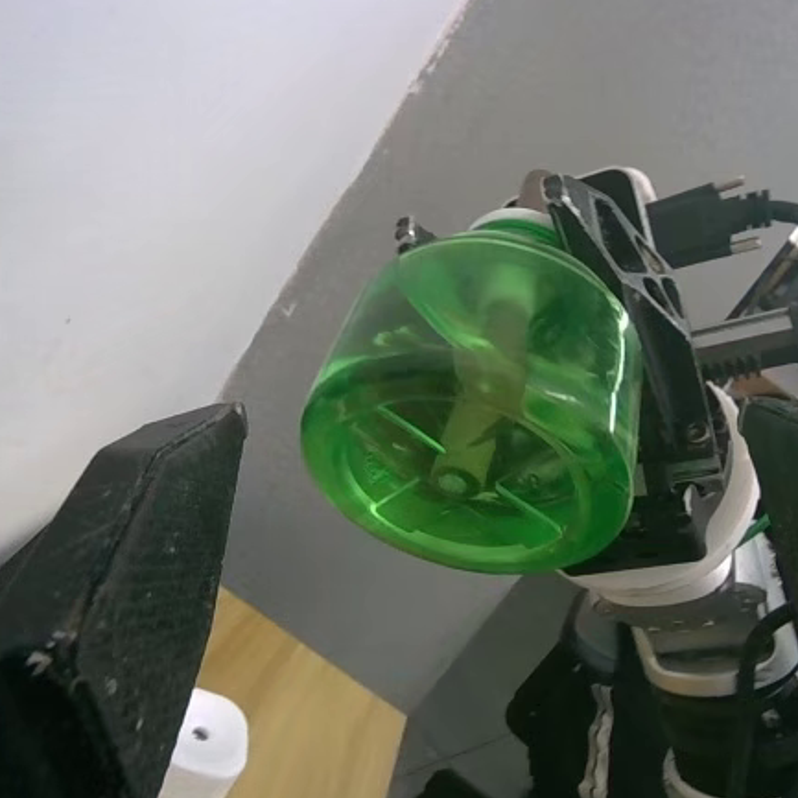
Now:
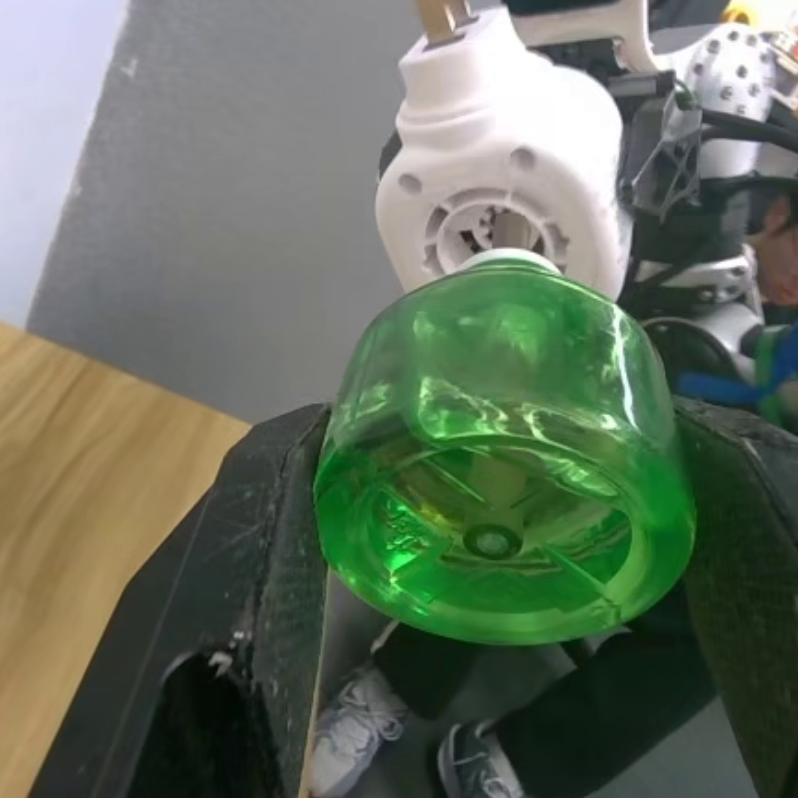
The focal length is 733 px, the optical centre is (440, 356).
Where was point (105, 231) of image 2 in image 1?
hidden
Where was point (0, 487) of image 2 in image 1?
hidden
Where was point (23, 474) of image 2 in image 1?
hidden
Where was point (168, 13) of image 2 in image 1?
[329, 271]
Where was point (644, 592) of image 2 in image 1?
on the gripper
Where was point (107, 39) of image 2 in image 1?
[276, 287]
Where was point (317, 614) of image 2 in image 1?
on the gripper
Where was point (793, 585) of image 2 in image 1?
on the gripper
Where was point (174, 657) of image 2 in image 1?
on the gripper
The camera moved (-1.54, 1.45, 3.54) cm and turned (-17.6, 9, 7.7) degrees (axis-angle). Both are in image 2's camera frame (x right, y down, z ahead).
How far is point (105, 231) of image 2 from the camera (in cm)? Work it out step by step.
Same point in image 1: hidden, so can't triangulate
Estimated depth ≈ 72.8 cm
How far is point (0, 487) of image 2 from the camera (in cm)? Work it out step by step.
Same point in image 1: hidden, so can't triangulate
Estimated depth ≈ 41.0 cm
